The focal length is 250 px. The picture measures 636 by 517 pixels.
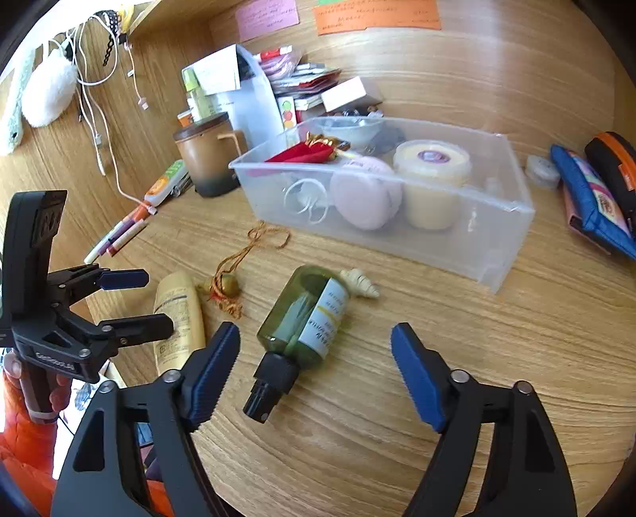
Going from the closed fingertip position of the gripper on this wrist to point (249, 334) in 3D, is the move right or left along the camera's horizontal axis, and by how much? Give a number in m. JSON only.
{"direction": "left", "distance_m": 0.048}

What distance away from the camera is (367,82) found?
29.3 centimetres

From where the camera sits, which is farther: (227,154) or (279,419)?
(227,154)

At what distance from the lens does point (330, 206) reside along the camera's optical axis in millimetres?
196

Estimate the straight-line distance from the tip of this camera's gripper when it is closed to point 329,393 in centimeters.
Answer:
4.1

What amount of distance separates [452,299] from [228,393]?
0.17 m

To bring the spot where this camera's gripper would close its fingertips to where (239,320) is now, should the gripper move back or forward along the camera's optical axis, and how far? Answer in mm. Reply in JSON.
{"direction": "forward", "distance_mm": 52}

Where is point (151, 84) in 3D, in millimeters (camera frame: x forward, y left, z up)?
(295, 312, 348)

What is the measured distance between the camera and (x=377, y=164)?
0.18m

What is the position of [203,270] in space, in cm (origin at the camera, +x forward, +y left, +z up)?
(23.1, 11.2, -0.6)

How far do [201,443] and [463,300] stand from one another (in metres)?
0.21

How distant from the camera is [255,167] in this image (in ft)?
0.66

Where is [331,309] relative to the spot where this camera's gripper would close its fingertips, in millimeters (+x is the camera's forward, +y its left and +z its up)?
(5, -9, 12)

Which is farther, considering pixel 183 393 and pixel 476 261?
pixel 476 261

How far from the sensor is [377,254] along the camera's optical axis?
20.4cm

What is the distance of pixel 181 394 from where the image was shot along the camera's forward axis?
65 mm

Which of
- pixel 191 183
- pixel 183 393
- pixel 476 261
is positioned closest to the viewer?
pixel 183 393

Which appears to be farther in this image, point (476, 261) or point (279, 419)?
point (476, 261)

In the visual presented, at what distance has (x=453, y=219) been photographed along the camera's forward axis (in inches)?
5.43

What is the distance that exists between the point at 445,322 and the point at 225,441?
163 mm

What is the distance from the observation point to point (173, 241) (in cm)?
28.3

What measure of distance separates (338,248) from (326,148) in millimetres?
98

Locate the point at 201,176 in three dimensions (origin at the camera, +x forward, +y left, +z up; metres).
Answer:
(0.315, 0.164, 0.129)

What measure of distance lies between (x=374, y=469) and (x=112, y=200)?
0.52 meters

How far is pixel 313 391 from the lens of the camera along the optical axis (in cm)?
13.4

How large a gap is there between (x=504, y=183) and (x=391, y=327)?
0.588 feet

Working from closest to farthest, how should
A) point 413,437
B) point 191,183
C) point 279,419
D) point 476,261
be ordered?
point 413,437 < point 279,419 < point 476,261 < point 191,183
